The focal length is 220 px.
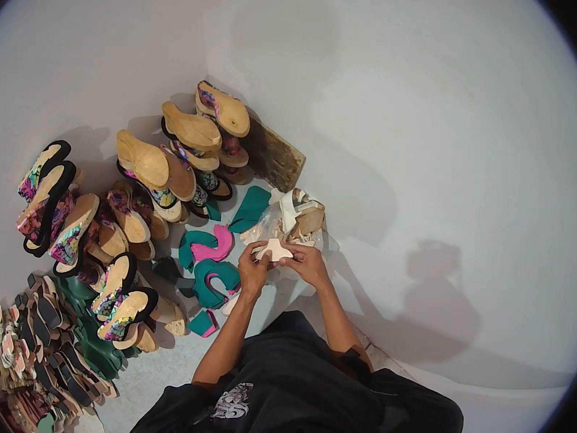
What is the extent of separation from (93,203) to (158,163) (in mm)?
200

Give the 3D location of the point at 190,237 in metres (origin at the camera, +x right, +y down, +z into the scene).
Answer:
(-0.331, 0.072, 0.702)

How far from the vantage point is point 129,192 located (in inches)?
22.96

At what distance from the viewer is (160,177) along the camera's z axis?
16.99 inches

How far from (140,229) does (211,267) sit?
26.5cm

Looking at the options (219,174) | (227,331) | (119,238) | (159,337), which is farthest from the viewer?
(219,174)

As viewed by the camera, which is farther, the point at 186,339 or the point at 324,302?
the point at 186,339

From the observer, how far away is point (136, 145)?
0.426 metres

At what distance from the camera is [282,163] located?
0.679m

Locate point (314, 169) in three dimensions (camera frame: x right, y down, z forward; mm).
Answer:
(73, -133, 617)

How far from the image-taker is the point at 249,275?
1.606 ft

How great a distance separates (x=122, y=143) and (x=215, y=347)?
535 millimetres

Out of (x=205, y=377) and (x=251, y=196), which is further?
(x=251, y=196)

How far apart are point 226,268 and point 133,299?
1.069 ft

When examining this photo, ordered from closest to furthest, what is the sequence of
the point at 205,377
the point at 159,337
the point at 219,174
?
the point at 205,377, the point at 159,337, the point at 219,174

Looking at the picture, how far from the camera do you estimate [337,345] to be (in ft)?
1.411

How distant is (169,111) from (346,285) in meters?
1.022

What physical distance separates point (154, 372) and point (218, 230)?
0.576 metres

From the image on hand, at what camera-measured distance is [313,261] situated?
1.678ft

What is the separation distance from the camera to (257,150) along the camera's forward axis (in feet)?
2.444

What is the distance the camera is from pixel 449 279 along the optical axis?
44.5 centimetres

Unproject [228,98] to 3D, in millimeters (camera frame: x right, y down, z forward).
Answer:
(-156, -316, 519)

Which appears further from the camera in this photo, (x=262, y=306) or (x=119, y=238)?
(x=262, y=306)
